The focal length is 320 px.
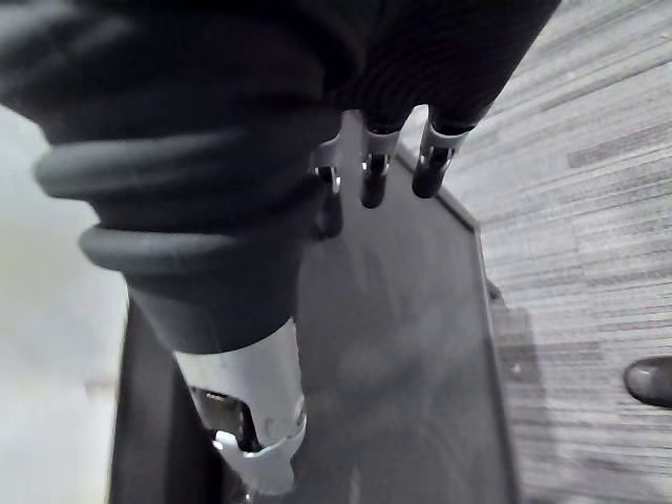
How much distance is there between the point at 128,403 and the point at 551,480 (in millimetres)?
675

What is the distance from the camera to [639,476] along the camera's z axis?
17.66 inches

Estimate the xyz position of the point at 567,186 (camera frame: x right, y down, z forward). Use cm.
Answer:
(45.4, -14.5, 60.5)

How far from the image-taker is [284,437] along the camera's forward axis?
7.5cm

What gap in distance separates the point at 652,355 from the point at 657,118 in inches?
15.94

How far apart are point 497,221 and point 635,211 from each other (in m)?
0.215

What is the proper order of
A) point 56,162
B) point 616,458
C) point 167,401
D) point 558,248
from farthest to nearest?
1. point 558,248
2. point 616,458
3. point 167,401
4. point 56,162

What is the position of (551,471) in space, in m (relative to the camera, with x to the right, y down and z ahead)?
(0.368, 0.347, 0.519)

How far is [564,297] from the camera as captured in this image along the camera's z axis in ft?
1.853

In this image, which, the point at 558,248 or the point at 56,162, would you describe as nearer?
the point at 56,162

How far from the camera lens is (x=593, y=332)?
1.731ft

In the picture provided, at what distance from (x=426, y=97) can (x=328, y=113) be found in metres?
0.035

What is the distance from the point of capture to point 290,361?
2.78 inches

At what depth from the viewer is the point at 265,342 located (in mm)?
63

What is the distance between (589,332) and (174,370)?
650 mm

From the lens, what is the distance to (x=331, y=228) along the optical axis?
21.2 centimetres

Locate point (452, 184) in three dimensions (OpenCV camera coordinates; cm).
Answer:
(29.5, -18.8, 76.4)

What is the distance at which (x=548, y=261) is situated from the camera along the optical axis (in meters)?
0.595

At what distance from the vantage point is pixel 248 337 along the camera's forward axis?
0.060m

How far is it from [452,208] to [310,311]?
301 millimetres

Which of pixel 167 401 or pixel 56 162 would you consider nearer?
pixel 56 162

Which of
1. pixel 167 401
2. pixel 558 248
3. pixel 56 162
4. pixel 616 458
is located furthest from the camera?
pixel 558 248
